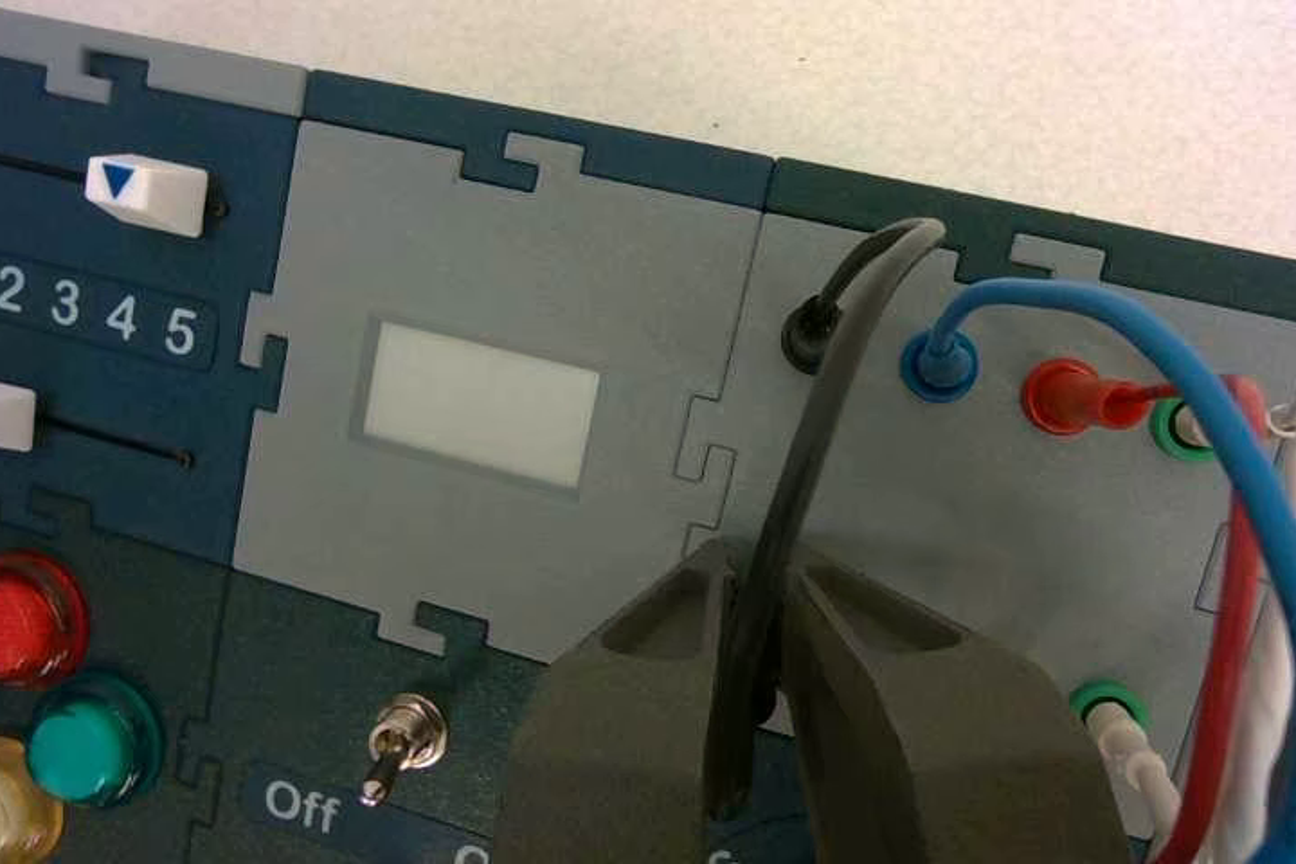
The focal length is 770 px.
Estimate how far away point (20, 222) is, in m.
0.166
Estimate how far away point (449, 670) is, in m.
0.160
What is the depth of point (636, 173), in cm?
14.6
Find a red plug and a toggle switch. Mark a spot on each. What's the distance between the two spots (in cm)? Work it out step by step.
Red plug: at (1077, 400), depth ≈ 13.2 cm
Toggle switch: at (144, 189), depth ≈ 14.6 cm
Offset across the image ≈ 17.7 cm
Depth offset = 14.6 - 13.2 = 1.4 cm
Straight-line distance = √(offset across the image² + depth offset²) = √(17.7² + 1.4²) = 17.8 cm
